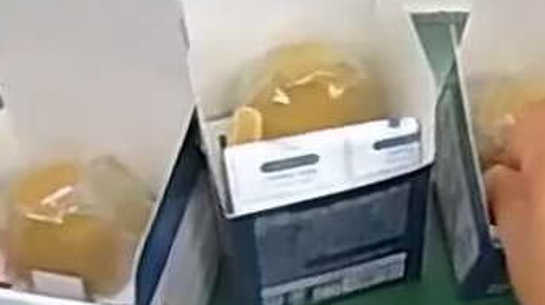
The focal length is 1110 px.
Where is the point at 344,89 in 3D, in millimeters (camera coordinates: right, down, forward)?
(29, -26, 448)

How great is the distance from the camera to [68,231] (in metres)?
0.42

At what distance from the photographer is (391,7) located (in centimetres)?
45.6

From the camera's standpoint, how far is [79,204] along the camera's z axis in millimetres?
414

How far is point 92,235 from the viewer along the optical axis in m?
0.42

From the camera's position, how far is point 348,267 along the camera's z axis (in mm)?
465

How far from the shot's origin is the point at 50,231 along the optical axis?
1.367 feet

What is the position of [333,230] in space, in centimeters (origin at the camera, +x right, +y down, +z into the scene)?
(2.4, 3.1, 43.6)

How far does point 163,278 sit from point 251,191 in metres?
0.05

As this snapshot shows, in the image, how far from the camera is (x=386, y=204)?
432mm

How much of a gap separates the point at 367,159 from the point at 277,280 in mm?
65

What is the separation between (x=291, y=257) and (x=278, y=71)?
7.6 centimetres

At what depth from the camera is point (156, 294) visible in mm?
406

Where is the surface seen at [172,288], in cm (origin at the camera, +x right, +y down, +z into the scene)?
(-3.7, 5.1, 42.6)

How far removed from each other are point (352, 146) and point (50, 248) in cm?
11.8

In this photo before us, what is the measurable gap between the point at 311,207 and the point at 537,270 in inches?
4.31

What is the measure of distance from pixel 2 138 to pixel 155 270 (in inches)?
3.41

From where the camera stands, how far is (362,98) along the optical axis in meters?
0.46
